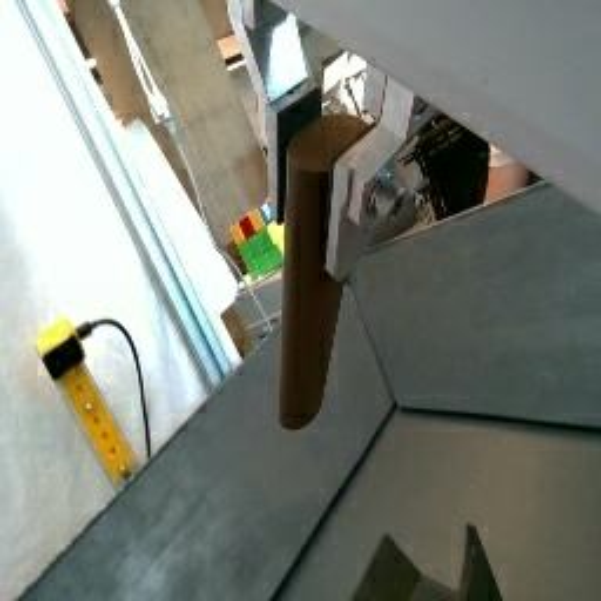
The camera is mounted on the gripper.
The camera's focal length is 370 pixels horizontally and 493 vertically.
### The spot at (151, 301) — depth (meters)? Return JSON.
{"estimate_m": 0.585}

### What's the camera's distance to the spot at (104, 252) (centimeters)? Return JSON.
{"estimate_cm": 55.6}

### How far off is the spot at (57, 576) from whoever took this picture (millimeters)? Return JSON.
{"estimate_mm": 404}

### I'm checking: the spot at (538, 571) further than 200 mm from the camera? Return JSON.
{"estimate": true}

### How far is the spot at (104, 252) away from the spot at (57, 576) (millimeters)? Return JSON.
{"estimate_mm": 324}

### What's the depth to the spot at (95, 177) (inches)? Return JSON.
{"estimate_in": 22.0}

